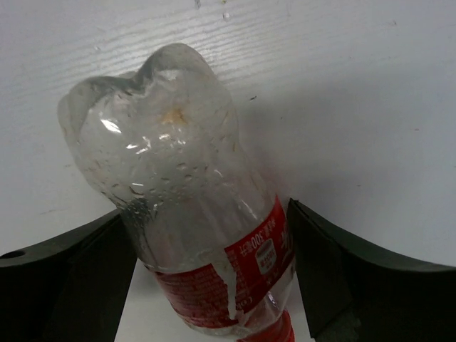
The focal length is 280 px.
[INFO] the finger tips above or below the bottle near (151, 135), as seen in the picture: below
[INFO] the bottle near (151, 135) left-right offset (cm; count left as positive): 2.1
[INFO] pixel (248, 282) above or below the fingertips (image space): below
